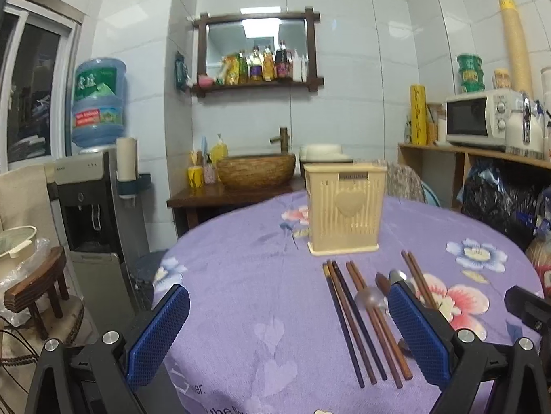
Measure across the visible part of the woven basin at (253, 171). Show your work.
True size ≈ 14.1 cm
Edges: (255, 155), (257, 187)
Apparent size = √((257 − 255)² + (187 − 155)²) = 32 px
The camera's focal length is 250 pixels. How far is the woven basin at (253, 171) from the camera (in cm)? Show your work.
Depth = focal length × true size ÷ apparent size = 250 × 14.1 ÷ 32 = 110.2 cm
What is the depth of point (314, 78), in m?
1.270
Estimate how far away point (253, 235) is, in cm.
53.7
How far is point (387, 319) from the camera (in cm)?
26.5
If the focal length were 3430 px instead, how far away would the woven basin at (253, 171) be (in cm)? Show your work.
Depth = focal length × true size ÷ apparent size = 3430 × 14.1 ÷ 32 = 1511.3 cm
